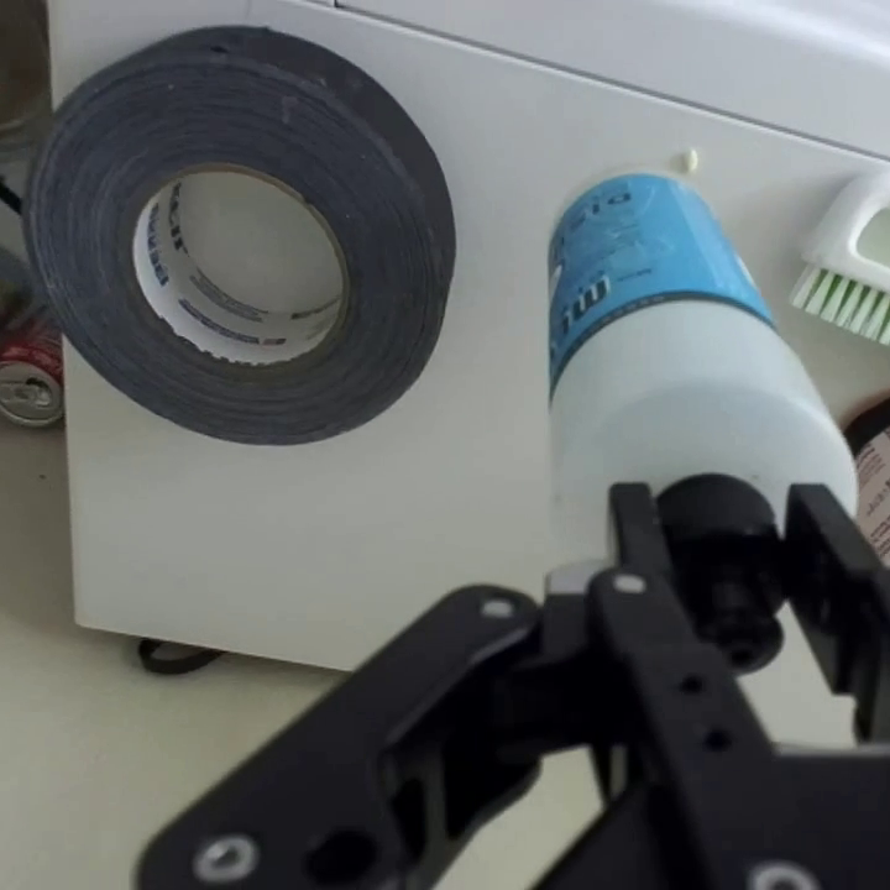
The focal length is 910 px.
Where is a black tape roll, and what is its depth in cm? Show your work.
Position in the image: (239, 100)
Opposite edges: (34, 175), (447, 290)
Apparent size = √((447 - 34)² + (290 - 175)²) = 429 px
Actual size ≈ 14.7 cm
Distance = focal length · actual size / apparent size = 910 · 14.7 / 429 = 31.2 cm
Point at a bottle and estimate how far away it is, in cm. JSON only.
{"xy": [684, 393], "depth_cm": 17.0}
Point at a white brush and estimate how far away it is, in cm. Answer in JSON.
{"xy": [854, 292], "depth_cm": 36.2}
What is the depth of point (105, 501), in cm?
45.0
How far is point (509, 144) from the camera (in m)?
0.357
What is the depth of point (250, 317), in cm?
38.9
